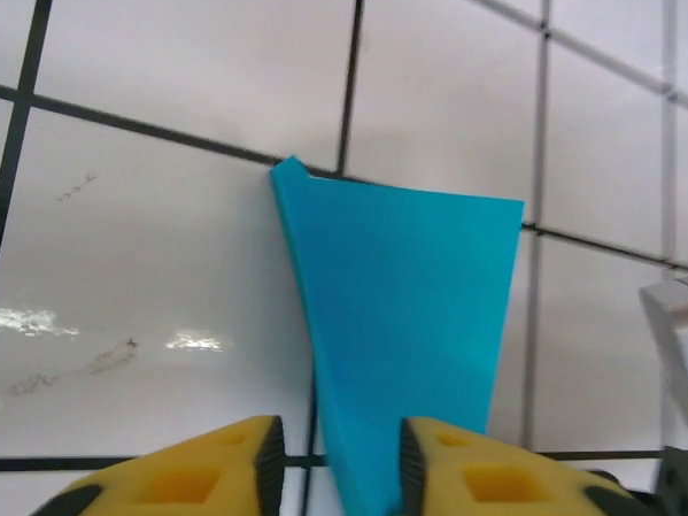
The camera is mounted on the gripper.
(1) Align with the tile at (145, 323): left or right?
Solution: left
(2) What distance along the pointing axis separates the jaws from the tile at (145, 323)?
Solution: 4.6 centimetres
